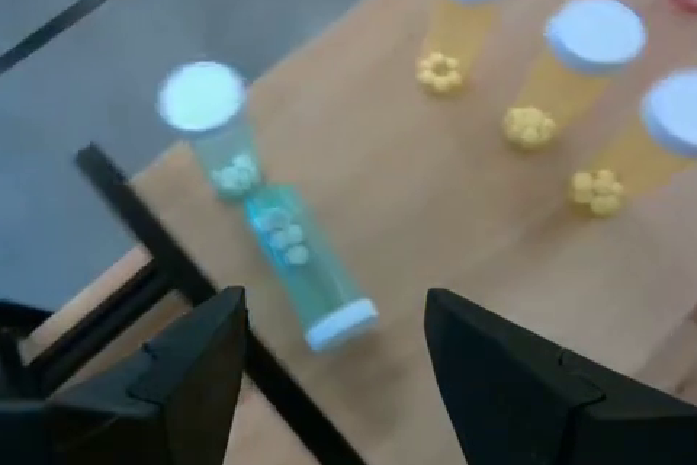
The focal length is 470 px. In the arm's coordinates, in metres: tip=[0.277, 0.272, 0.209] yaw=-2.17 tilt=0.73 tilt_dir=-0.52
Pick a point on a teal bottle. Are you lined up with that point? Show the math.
Teal bottle: at (302, 268)
Where the gripper would land if it went straight down: (344, 351)
Offset right in the image ≈ -0.015 m
Offset up in the image ≈ 0.031 m
Image right, in the arm's axes = (cos(yaw), sin(yaw)) = (cos(-2.17), sin(-2.17)) = (-0.564, -0.826)
Image up, in the arm's axes = (-sin(yaw), cos(yaw)) = (0.826, -0.564)
Move = offset right × image right + offset up × image up = -0.015 × (-0.564, -0.826) + 0.031 × (0.826, -0.564) = (0.034, -0.005) m
Goal = tip + move = (0.277, 0.272) + (0.034, -0.005) = (0.311, 0.267) m
Distance to move = √(0.034² + (-0.005)²) = 0.034 m
Lined up (within 0.02 m)? 0.034 ≥ 0.02, so no
